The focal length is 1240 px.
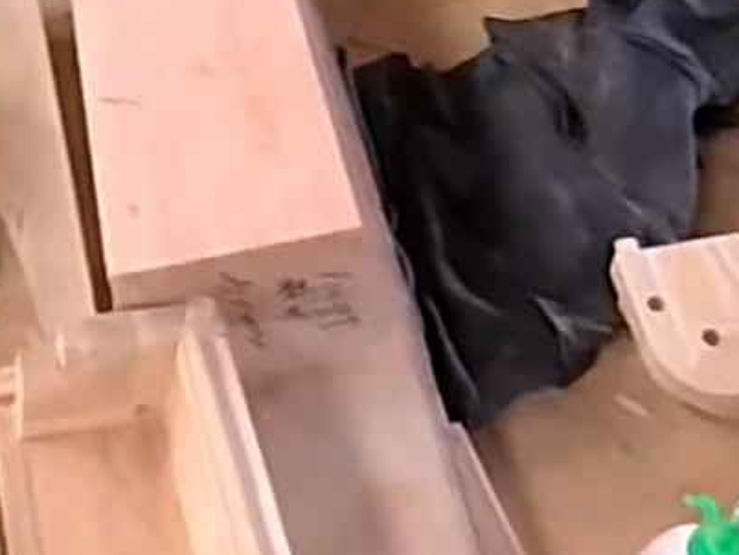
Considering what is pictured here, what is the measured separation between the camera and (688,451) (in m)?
0.712

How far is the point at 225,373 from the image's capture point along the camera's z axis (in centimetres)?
57.6

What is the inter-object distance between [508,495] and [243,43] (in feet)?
0.948

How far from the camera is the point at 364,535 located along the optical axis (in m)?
0.621

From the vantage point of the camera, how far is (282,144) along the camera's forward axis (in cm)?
59.3

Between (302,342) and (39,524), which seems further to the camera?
(302,342)

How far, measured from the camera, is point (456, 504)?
0.632 meters

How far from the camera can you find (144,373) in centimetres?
62.9

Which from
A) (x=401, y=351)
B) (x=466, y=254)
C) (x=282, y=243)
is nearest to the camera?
(x=282, y=243)

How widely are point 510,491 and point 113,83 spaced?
31.2 centimetres

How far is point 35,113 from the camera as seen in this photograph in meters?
0.810

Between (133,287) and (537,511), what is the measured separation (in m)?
0.266

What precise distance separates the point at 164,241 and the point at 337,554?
174 millimetres

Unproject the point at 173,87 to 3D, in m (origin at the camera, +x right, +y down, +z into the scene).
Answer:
(-0.100, -0.097, 0.622)

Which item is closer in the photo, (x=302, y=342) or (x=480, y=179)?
(x=302, y=342)

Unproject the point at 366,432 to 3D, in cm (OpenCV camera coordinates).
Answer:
(-0.2, 8.0, 65.4)

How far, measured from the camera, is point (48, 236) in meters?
0.758

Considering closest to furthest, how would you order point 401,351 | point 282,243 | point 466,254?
point 282,243 < point 401,351 < point 466,254

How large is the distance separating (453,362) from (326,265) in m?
0.145

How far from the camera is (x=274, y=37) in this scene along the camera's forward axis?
62.8 centimetres

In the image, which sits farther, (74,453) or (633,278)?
(633,278)

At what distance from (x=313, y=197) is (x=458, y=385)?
0.597ft

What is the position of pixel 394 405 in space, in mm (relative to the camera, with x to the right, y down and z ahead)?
(12, 66, 660)
